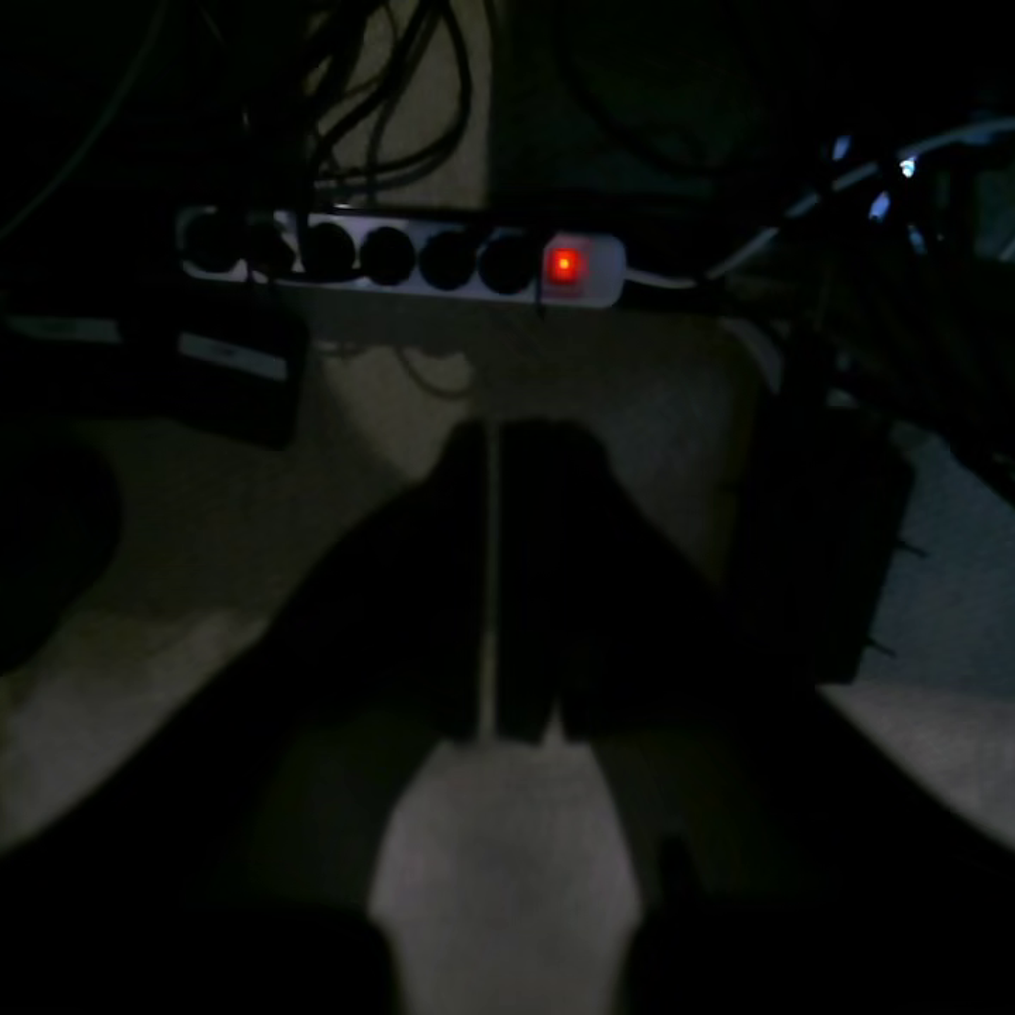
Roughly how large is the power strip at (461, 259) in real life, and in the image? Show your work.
True size ≈ 31.2 cm
Opposite edges: (175, 238), (625, 272)
Apparent size = √((625 − 175)² + (272 − 238)²) = 451 px
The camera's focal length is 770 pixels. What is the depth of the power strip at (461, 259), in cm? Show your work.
Distance from the camera = focal length × true size / apparent size = 770 × 31.2 / 451 = 53.3 cm
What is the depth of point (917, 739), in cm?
74.4
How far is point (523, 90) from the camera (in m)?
0.552
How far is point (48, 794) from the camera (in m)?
0.907
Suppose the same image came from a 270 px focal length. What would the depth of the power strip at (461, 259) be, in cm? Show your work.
Distance from the camera = focal length × true size / apparent size = 270 × 31.2 / 451 = 18.7 cm
